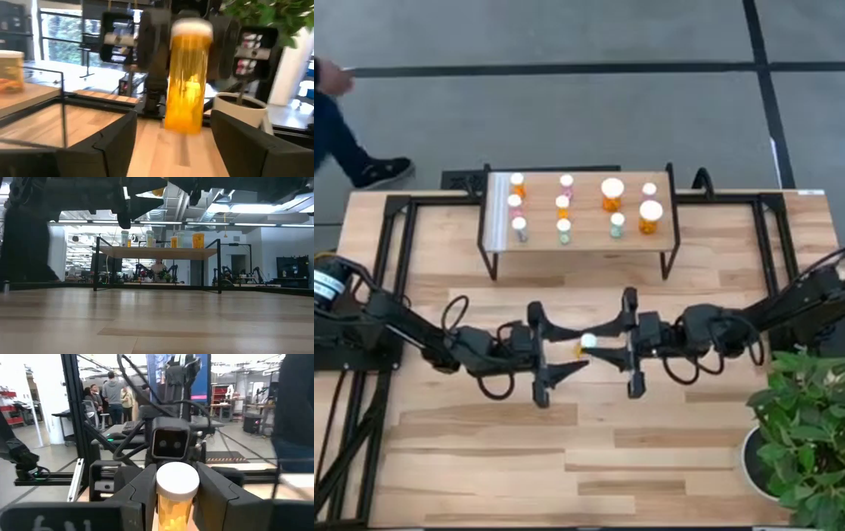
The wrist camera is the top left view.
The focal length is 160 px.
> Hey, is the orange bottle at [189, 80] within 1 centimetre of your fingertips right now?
nope
